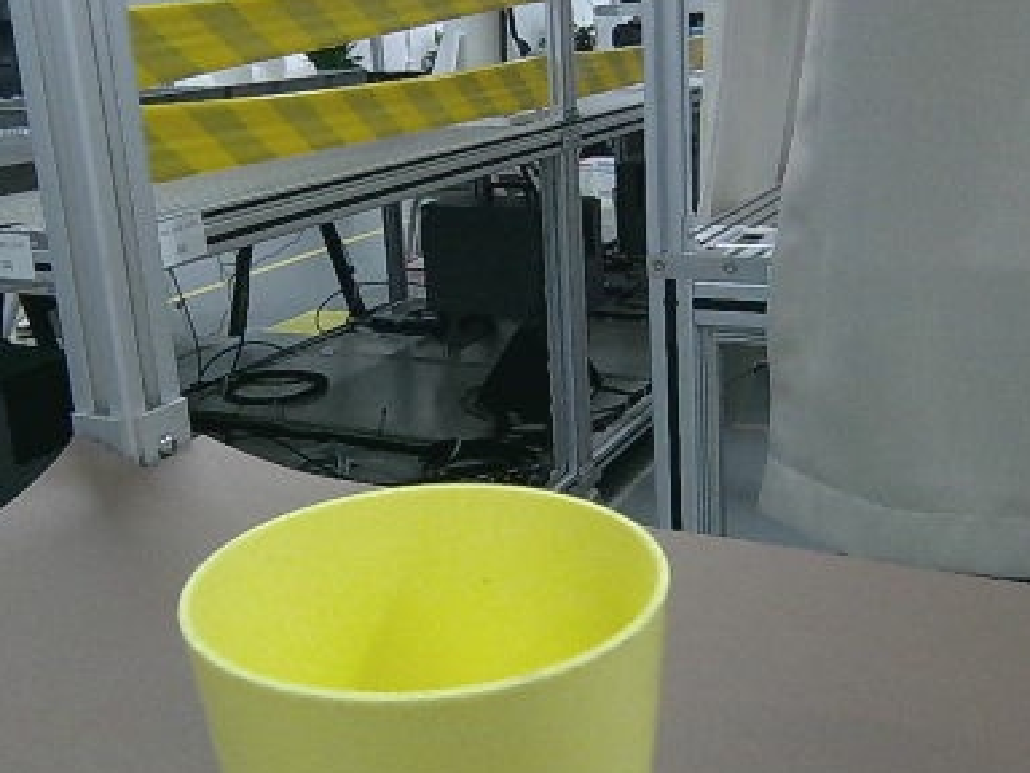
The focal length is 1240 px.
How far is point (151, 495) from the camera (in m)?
0.473
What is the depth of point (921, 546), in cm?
97.4
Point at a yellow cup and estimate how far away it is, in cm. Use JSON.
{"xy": [430, 658], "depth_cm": 23.7}
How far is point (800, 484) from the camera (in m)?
1.002
